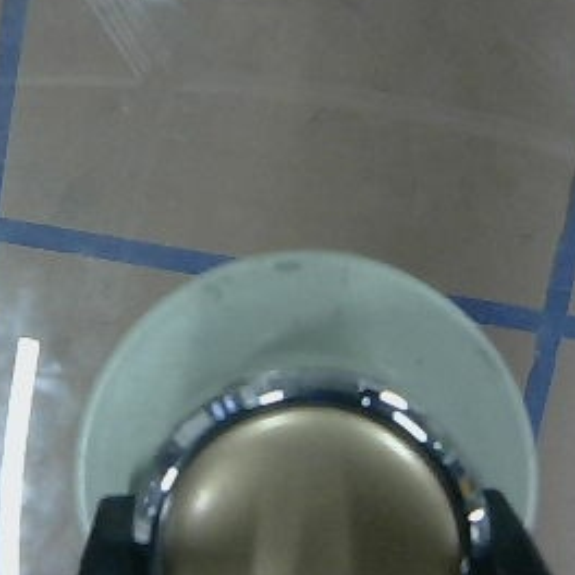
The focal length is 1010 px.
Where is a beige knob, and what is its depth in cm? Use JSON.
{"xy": [308, 547], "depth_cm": 13.8}
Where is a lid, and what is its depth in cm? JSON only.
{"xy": [404, 3], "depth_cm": 37.8}
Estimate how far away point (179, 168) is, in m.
0.403
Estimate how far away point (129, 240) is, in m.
0.408
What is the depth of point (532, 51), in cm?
39.3
